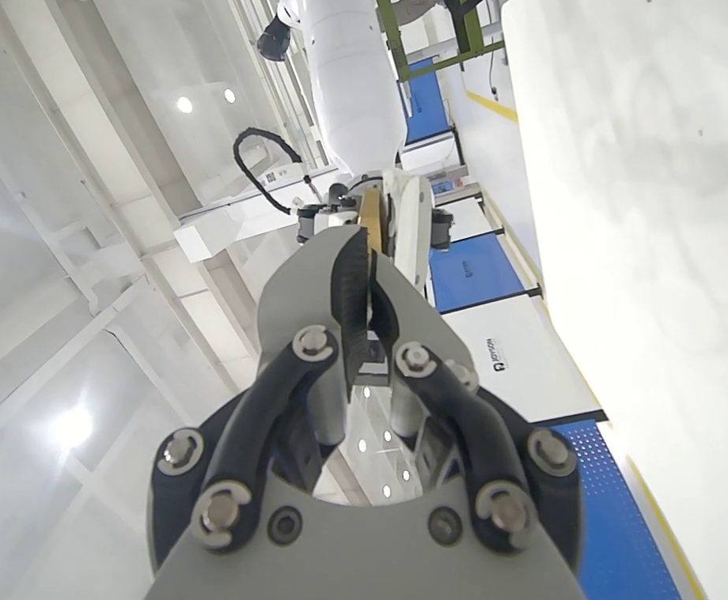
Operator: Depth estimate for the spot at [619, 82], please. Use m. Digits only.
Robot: 0.281
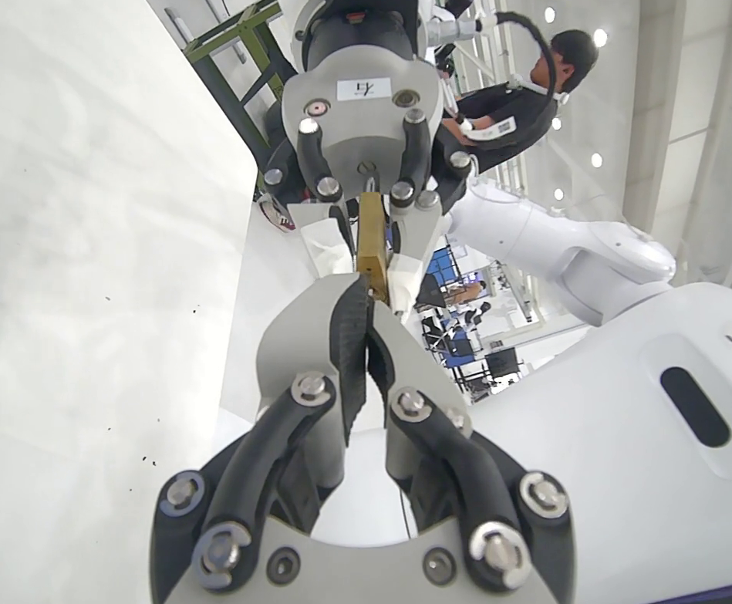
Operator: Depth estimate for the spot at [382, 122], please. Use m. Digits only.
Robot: 0.153
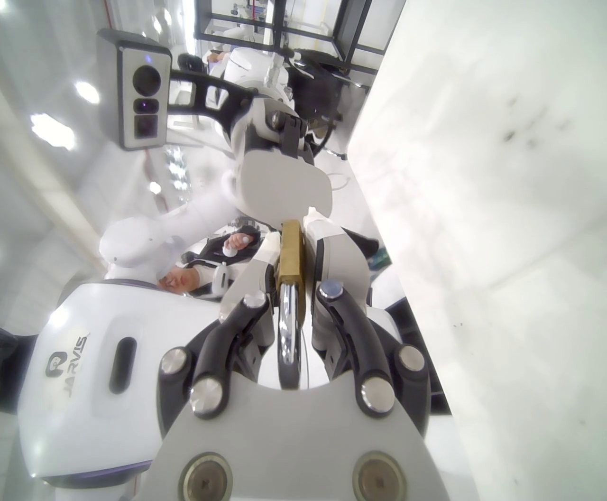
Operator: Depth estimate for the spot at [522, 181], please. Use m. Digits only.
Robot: 0.196
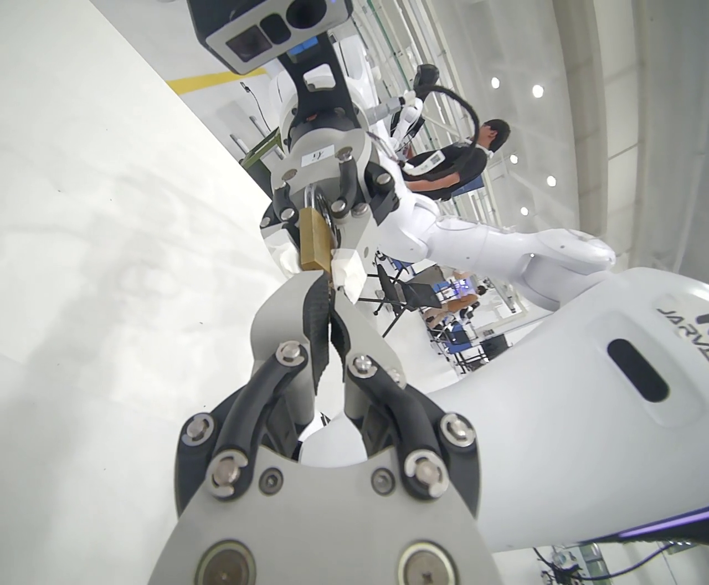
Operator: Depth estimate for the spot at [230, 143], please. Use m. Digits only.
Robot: 1.959
